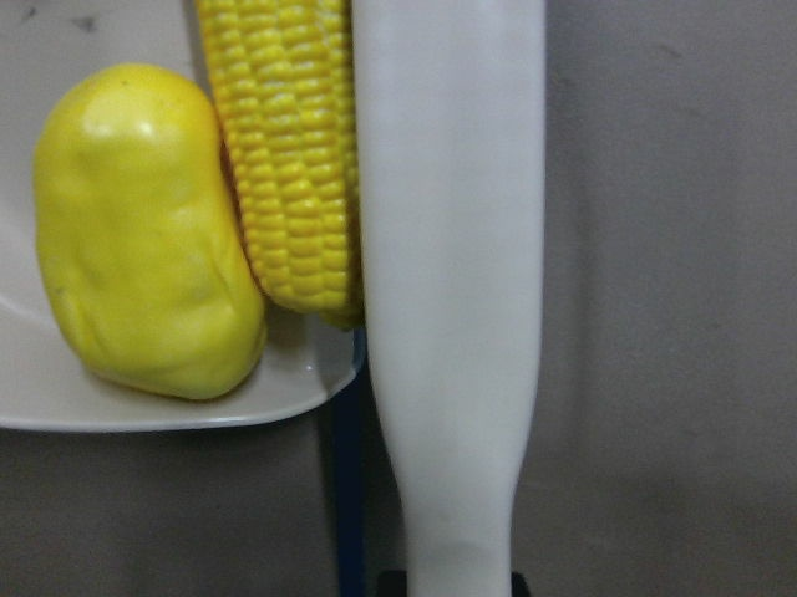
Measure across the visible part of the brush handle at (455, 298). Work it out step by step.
True span ≈ 3.4 cm
Edges: (366, 298), (541, 298)
Span in the image = 541 - 366 = 175 px
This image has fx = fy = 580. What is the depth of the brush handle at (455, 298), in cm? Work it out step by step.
Distance from the camera = focal length · true span / span in the image = 580 · 3.4 / 175 = 11.3 cm
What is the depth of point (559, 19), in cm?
18.1
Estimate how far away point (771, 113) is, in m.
0.18
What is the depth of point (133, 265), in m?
0.15
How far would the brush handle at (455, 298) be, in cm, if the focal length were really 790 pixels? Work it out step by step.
Distance from the camera = focal length · true span / span in the image = 790 · 3.4 / 175 = 15.3 cm
